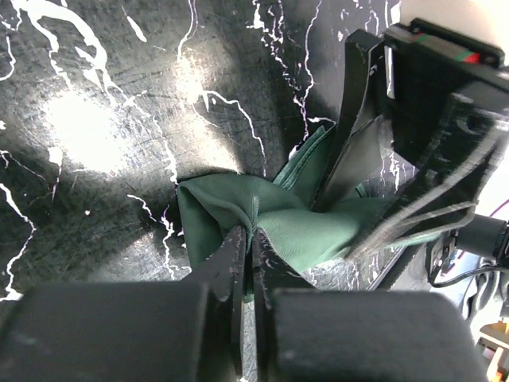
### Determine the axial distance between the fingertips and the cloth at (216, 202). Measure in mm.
12 mm

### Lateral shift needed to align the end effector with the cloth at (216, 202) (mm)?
17 mm left

